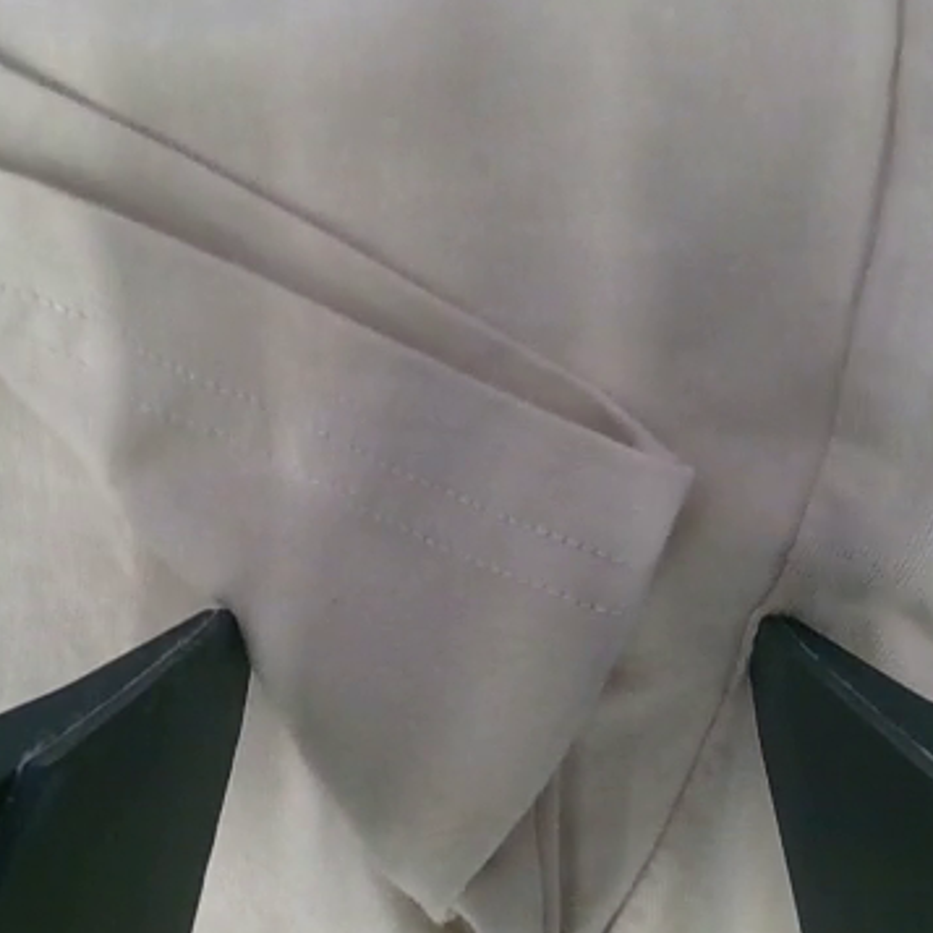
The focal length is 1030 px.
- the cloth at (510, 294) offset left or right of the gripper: right: 0.3cm
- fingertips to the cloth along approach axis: 2.9cm
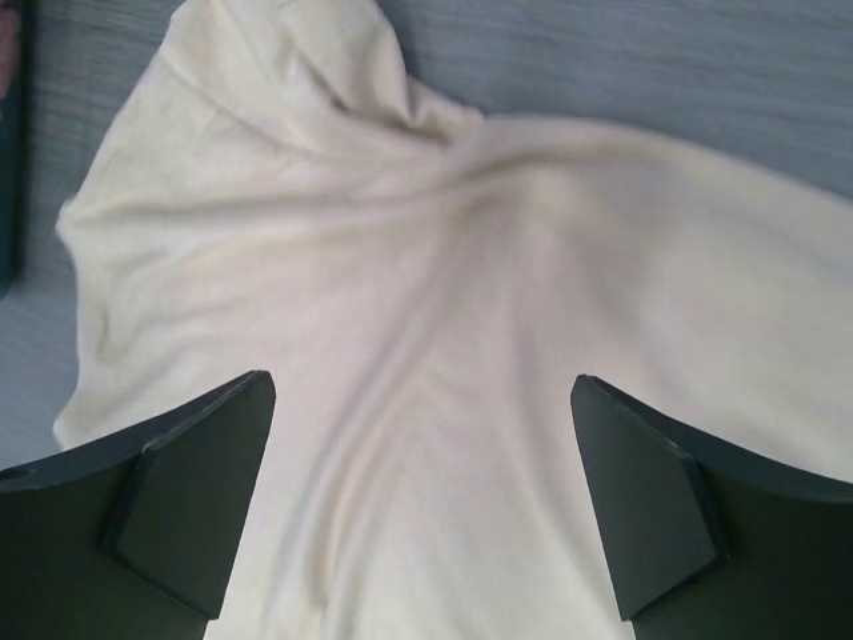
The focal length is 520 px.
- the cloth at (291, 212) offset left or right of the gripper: left: 7.4cm
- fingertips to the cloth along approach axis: 14.8cm
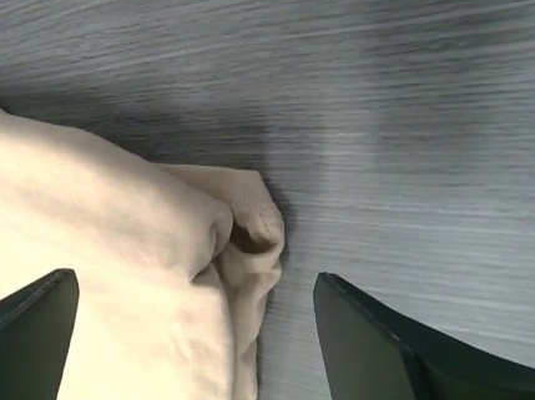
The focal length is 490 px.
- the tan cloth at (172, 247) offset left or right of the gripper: left: 0.8cm
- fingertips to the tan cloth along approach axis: 2.5cm
